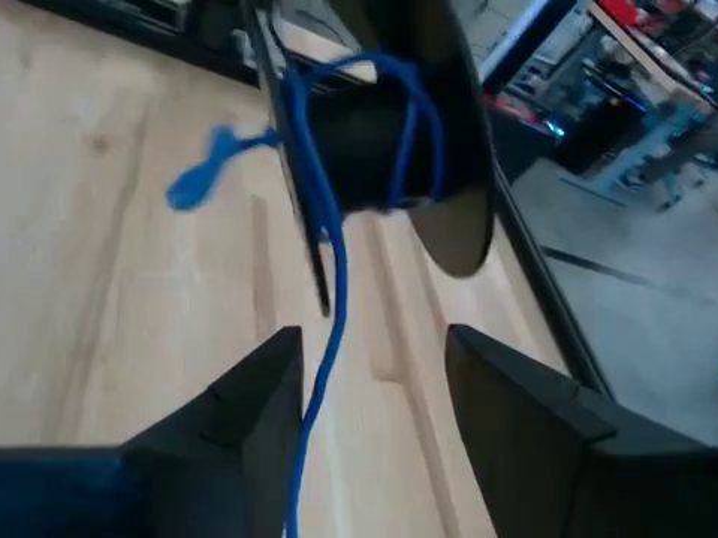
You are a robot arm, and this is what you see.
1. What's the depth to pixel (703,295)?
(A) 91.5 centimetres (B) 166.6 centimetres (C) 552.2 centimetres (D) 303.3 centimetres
D
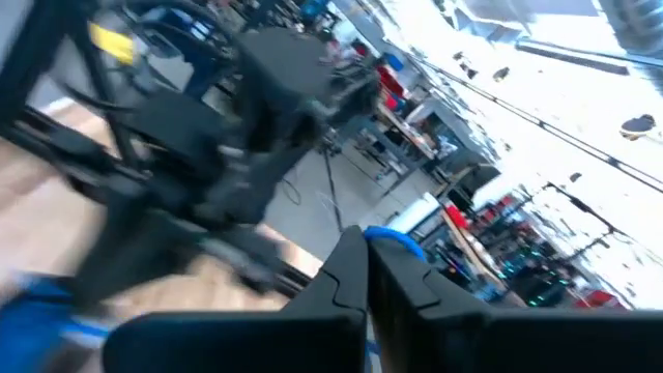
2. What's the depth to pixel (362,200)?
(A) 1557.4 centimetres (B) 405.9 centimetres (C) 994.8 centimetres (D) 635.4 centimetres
B
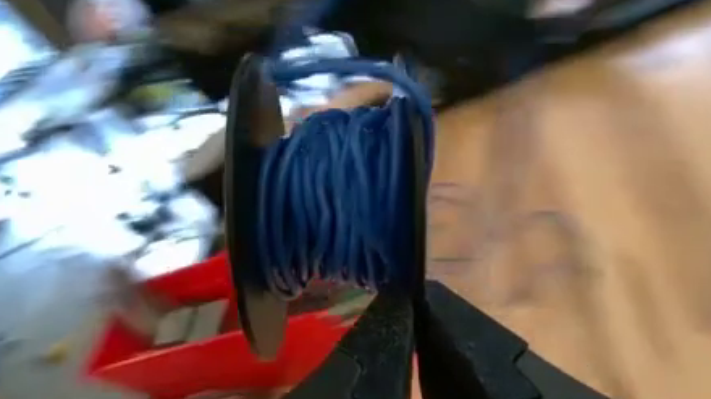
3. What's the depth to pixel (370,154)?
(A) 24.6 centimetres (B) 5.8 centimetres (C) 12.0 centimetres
C
